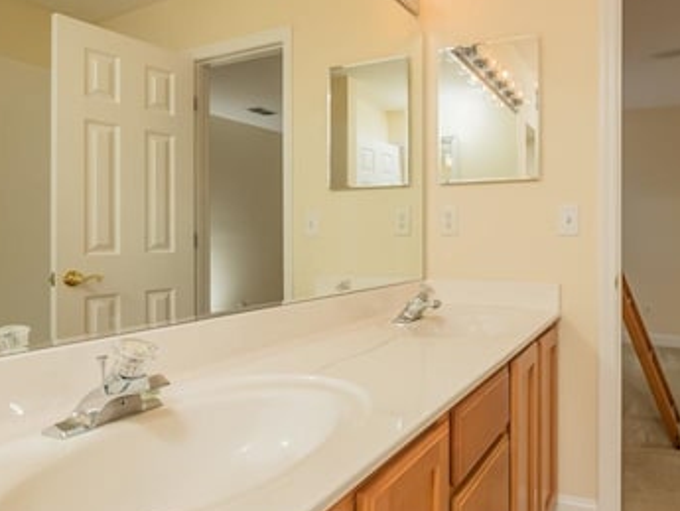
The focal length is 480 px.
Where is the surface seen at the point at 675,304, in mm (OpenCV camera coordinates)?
(3241, 485, 4037)

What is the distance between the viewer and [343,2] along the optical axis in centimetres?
157

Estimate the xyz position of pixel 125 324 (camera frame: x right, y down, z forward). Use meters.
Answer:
(-0.39, 0.13, 1.06)

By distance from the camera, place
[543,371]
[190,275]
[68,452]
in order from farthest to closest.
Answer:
[543,371] → [190,275] → [68,452]

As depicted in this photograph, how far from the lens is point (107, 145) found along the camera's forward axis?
1.01 metres

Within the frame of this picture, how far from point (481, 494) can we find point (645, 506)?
126cm

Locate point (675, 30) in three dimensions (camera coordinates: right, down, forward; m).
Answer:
(2.08, -1.41, 2.52)

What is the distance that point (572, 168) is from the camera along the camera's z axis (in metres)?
1.59

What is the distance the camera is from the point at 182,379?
1059mm

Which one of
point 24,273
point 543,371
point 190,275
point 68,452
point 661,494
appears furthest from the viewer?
point 661,494

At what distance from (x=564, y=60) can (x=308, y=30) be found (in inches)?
36.1

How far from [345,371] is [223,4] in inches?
34.7

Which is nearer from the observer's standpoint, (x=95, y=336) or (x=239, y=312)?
(x=95, y=336)

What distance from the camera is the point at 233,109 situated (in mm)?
1240

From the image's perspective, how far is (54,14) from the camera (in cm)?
91

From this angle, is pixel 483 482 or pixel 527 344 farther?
pixel 527 344

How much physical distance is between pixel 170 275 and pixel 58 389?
28 centimetres

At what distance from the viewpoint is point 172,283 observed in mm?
1127

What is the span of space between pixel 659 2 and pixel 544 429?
7.79 feet

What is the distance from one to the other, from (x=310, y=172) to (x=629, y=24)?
241 centimetres

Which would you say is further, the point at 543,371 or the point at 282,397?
the point at 543,371

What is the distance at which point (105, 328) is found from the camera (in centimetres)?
103

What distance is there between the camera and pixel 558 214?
1.62 meters
